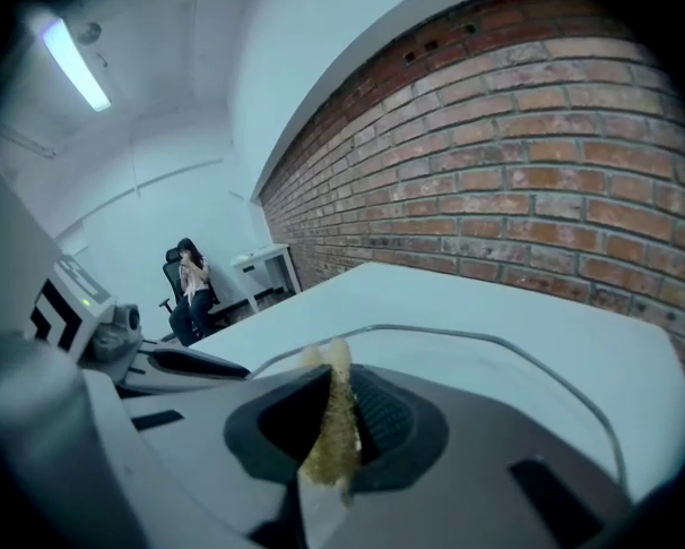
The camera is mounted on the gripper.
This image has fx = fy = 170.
What depth does the camera see the surface at 400,177 at?
49.2 centimeters
Depth estimate for the surface at 256,221, please.
209.1 centimeters
How much is the distance from the surface at 209,371 to the surface at 309,166?
104.1 centimeters
Farther one, the surface at 419,259 or the surface at 209,371?
the surface at 419,259
Which of the surface at 473,172 and the surface at 309,166 is at the greater distance from the camera?
the surface at 309,166
At what distance from the camera does the surface at 213,171 appear?
174.0 centimeters
